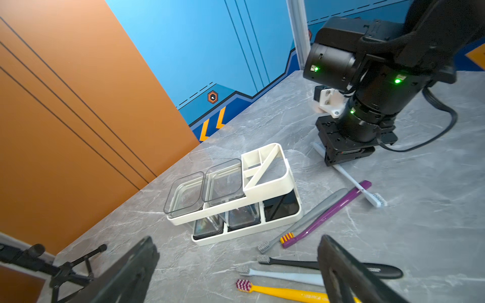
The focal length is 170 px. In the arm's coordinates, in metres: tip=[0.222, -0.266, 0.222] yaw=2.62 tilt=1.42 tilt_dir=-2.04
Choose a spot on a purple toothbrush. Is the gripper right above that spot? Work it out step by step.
Purple toothbrush: pixel (327, 211)
Spot straight below the gripper: below the image
Error right in the image ≈ 0.086 m
Error up in the image ≈ 0.124 m
Image right, in the arm's axes = (cos(yaw), sin(yaw)) = (cos(2.62), sin(2.62)) = (-0.867, 0.498)
Image up, in the arm's axes = (-sin(yaw), cos(yaw)) = (-0.498, -0.867)
Move = error right × image right + error up × image up = 0.086 × (-0.867, 0.498) + 0.124 × (-0.498, -0.867) = (-0.136, -0.065) m
Goal = tip + move = (0.222, -0.266) + (-0.136, -0.065) = (0.086, -0.331) m
Distance to move = √((-0.136)² + (-0.065)²) = 0.151 m
Lined up (within 0.02 m)? 0.151 ≥ 0.02, so no
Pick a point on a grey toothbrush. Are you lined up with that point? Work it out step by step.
Grey toothbrush: pixel (307, 218)
Spot straight below the gripper: below the image
Error right in the image ≈ 0.052 m
Error up in the image ≈ 0.124 m
Image right, in the arm's axes = (cos(yaw), sin(yaw)) = (cos(2.62), sin(2.62)) = (-0.867, 0.498)
Image up, in the arm's axes = (-sin(yaw), cos(yaw)) = (-0.498, -0.867)
Move = error right × image right + error up × image up = 0.052 × (-0.867, 0.498) + 0.124 × (-0.498, -0.867) = (-0.107, -0.082) m
Goal = tip + move = (0.222, -0.266) + (-0.107, -0.082) = (0.115, -0.348) m
Distance to move = √((-0.107)² + (-0.082)²) = 0.135 m
Lined up (within 0.02 m)? 0.135 ≥ 0.02, so no
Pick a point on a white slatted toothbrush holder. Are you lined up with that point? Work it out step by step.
White slatted toothbrush holder: pixel (265, 186)
Spot straight below the gripper: below the image
Error right in the image ≈ 0.005 m
Error up in the image ≈ 0.122 m
Image right, in the arm's axes = (cos(yaw), sin(yaw)) = (cos(2.62), sin(2.62)) = (-0.867, 0.498)
Image up, in the arm's axes = (-sin(yaw), cos(yaw)) = (-0.498, -0.867)
Move = error right × image right + error up × image up = 0.005 × (-0.867, 0.498) + 0.122 × (-0.498, -0.867) = (-0.065, -0.103) m
Goal = tip + move = (0.222, -0.266) + (-0.065, -0.103) = (0.157, -0.369) m
Distance to move = √((-0.065)² + (-0.103)²) = 0.122 m
Lined up (within 0.02 m)? 0.122 ≥ 0.02, so no
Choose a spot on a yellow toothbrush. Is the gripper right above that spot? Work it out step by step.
Yellow toothbrush: pixel (275, 291)
Spot straight below the gripper: below the image
Error right in the image ≈ -0.024 m
Error up in the image ≈ 0.037 m
Image right, in the arm's axes = (cos(yaw), sin(yaw)) = (cos(2.62), sin(2.62)) = (-0.867, 0.498)
Image up, in the arm's axes = (-sin(yaw), cos(yaw)) = (-0.498, -0.867)
Move = error right × image right + error up × image up = -0.024 × (-0.867, 0.498) + 0.037 × (-0.498, -0.867) = (0.002, -0.044) m
Goal = tip + move = (0.222, -0.266) + (0.002, -0.044) = (0.224, -0.310) m
Distance to move = √(0.002² + (-0.044)²) = 0.044 m
Lined up (within 0.02 m)? 0.044 ≥ 0.02, so no
